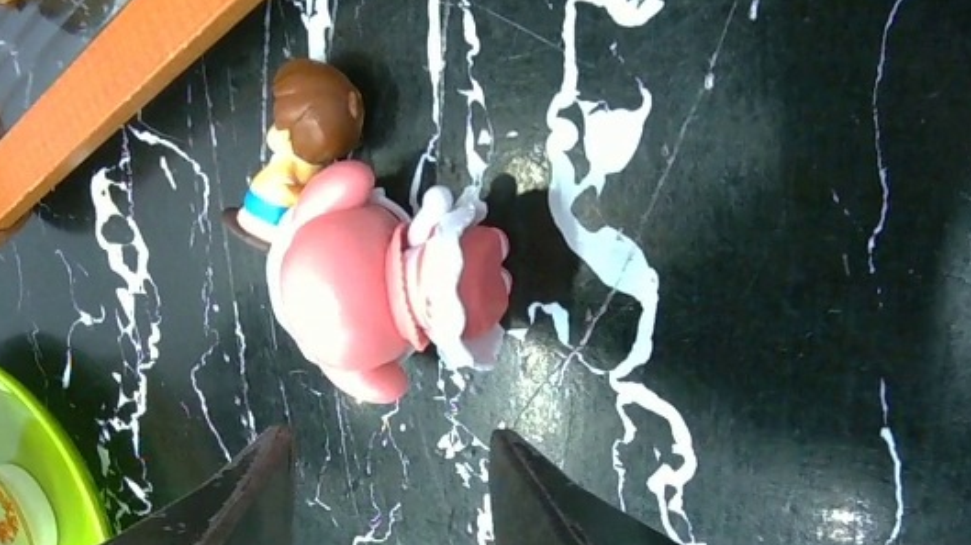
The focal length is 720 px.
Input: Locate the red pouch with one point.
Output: not in this picture
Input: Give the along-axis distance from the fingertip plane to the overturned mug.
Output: no overturned mug in view
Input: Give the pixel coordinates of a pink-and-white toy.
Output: <366, 300>
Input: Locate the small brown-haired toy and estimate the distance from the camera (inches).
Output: <305, 122>, 6.8 inches
